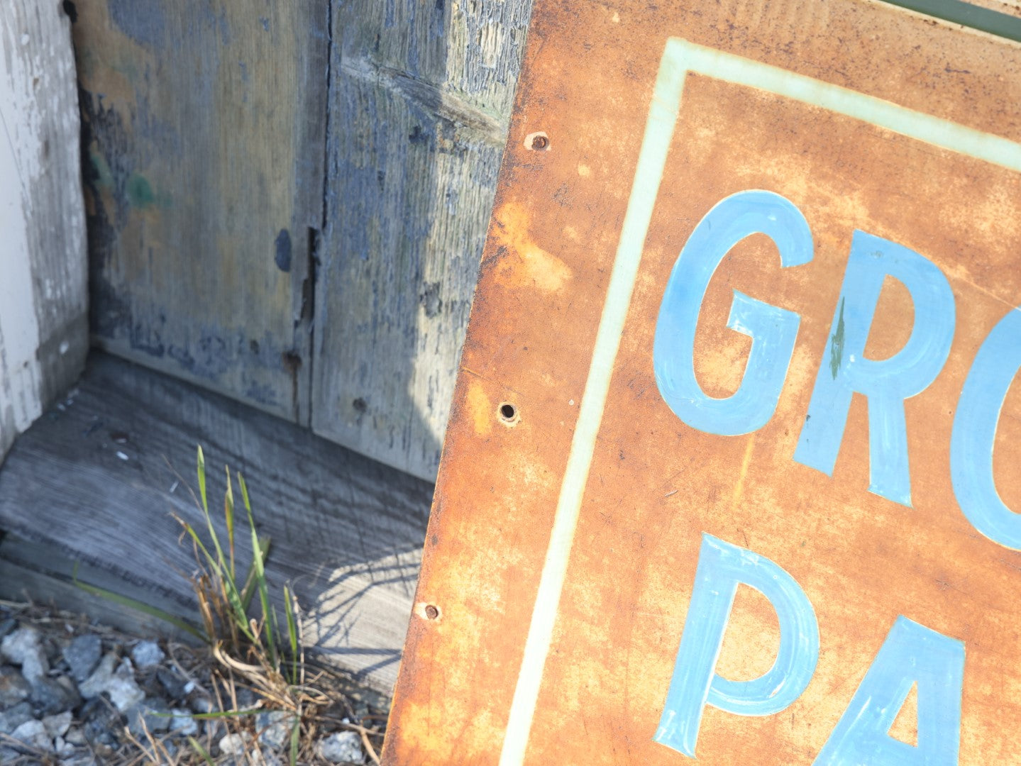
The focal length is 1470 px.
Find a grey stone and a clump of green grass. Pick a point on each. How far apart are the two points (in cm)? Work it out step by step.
Grey stone: at (113, 682), depth: about 112.4 cm
Clump of green grass: at (238, 591), depth: about 113.3 cm
Gap across the image: about 11.6 cm
Depth gap = 113.3 - 112.4 = 0.9 cm
Straight-line distance = sqrt(gap across the image^2 + depth gap^2) = sqrt(11.6^2 + 0.9^2) = 11.6 cm
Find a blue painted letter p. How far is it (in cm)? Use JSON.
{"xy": [709, 645], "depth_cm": 90.6}
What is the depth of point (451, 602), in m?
0.957
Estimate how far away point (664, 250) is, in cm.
87.9
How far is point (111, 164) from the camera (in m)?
1.157
